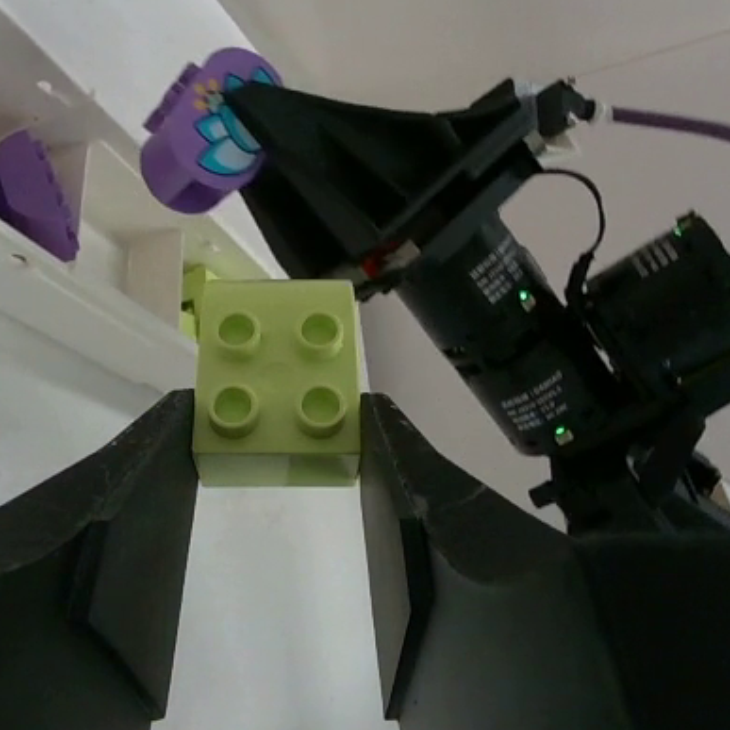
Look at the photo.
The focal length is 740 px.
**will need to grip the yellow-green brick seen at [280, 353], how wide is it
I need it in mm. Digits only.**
32

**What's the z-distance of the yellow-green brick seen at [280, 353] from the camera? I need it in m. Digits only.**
0.148

